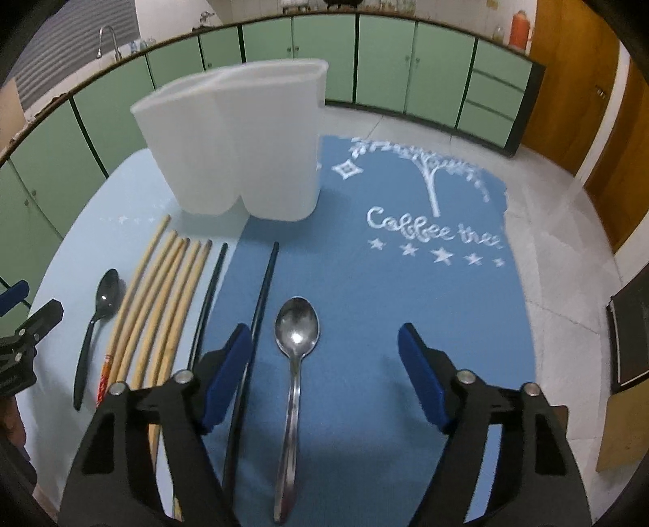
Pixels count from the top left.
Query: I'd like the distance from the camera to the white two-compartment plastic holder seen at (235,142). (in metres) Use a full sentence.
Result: The z-distance from the camera to the white two-compartment plastic holder seen at (235,142) is 0.149 m.
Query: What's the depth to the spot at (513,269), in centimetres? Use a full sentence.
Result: From the lens, the spot at (513,269) is about 18.0 cm away.
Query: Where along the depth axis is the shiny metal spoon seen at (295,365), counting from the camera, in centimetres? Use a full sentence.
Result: In this image, the depth of the shiny metal spoon seen at (295,365) is roughly 14.1 cm.
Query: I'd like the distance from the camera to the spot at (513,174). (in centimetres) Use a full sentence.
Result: Along the camera's viewing axis, the spot at (513,174) is 117.2 cm out.
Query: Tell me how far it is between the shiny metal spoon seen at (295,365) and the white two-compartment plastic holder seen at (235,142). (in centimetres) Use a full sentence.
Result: Going straight from the shiny metal spoon seen at (295,365) to the white two-compartment plastic holder seen at (235,142) covers 15.2 cm.
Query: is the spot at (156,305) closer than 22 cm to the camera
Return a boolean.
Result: true
